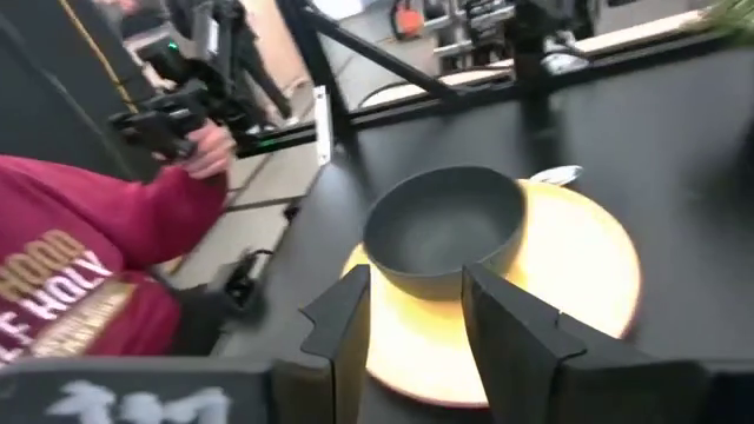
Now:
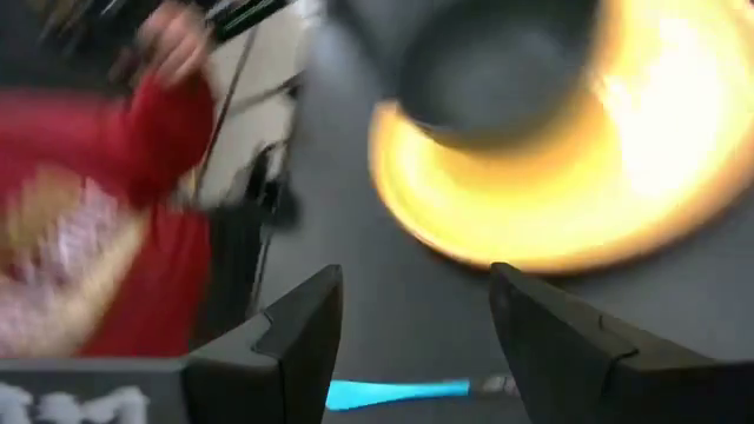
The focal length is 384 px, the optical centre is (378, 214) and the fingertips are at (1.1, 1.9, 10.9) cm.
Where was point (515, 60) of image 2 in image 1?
[465, 235]
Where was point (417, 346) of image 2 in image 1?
out of view
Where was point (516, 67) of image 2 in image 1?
[465, 240]
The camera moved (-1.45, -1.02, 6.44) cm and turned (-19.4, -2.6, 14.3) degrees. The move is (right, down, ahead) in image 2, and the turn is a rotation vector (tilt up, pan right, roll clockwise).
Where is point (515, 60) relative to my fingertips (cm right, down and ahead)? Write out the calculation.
In image 1: (465, 235)
Lens distortion: small
Corrected for the turn = (465, 235) rotated by (19.4, 2.6, -14.3) degrees = (474, 76)
Shift in x = 474 − 515 = -41 px
Pixels from centre = 474 − 378 = 96 px
Depth = (focal length × move right − pixels from centre × move ahead) / shift = (384 × (-1.45) − 96 × 6.44) / (-41) = (-556.8 − 618.24) / (-41) = -1175.04 / (-41) = 28.7 cm
Right of the camera ≈ 10.3 cm
Down from the camera ≈ -11.7 cm
Offset = (right, down, depth) − fingertips = (10.3, -11.7, 28.7) − (1.1, 1.9, 10.9) = (9.2, -13.6, 17.8) cm
Would closing now pinch that exact spot? no
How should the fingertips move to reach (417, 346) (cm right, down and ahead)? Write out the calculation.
In image 1: out of view, so can't triangulate
Depth ≈ 26.3 cm
Right of the camera = (x − centre x) × depth / focal length = (417 − 378) × 26.3 / 384 = 2.7 cm
Down from the camera = (y − centre y) × depth / focal length = (346 − 214) × 26.3 / 384 = 9.0 cm
Offset = (right, down, depth) − fingertips = (2.7, 9.0, 26.3) − (1.1, 1.9, 10.9) = (1.6, 7.1, 15.4) cm
Would closing now pinch that exact spot? no
